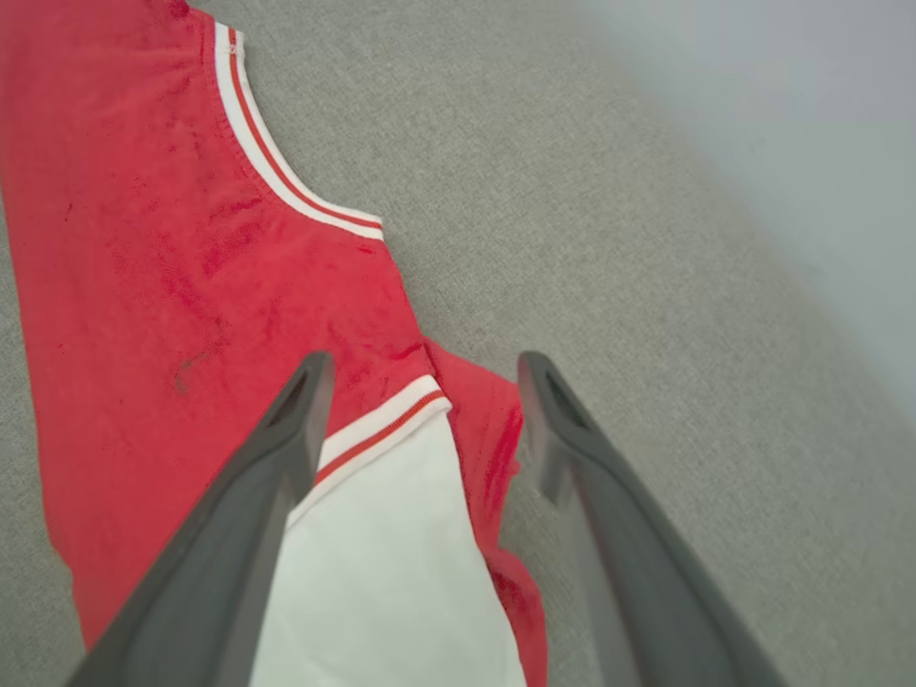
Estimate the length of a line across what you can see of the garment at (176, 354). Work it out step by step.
Real size ≈ 18.0 cm
Edges: (30, 375), (414, 322)
Apparent size = √((414 - 30)² + (375 - 322)²) = 388 px
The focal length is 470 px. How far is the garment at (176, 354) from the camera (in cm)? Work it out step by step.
Distance from the camera = focal length · real size / apparent size = 470 · 18.0 / 388 = 21.8 cm
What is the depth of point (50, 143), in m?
0.225
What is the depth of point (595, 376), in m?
0.247
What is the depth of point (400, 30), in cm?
28.4
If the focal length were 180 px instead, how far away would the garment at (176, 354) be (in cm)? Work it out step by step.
Distance from the camera = focal length · real size / apparent size = 180 · 18.0 / 388 = 8.4 cm
